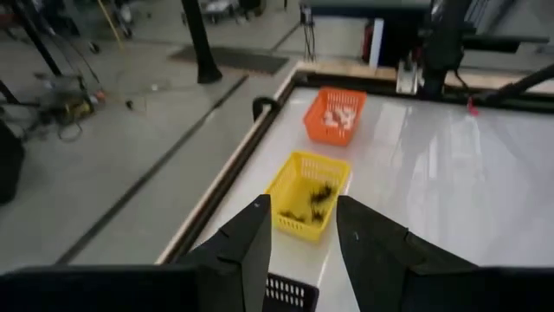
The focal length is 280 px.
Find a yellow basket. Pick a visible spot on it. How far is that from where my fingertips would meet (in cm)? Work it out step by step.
Where the fingertips would meet: pixel (305, 208), depth ~ 11.0 cm
Yellow basket: pixel (309, 195), depth ~ 51.3 cm
Forward = object depth - fingertip depth = 51.3 - 11.0 = 40.3 cm
Right of the fingertips ~ 4.5 cm
Down from the fingertips ~ 4.7 cm
Total distance = sqrt(forward**2 + right**2 + down**2) = sqrt(40.3**2 + 4.5**2 + 4.7**2) = 40.8 cm
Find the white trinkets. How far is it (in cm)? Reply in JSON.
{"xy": [340, 114], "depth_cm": 68.8}
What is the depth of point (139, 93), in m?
2.80
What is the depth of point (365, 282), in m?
0.08
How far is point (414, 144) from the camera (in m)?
0.60
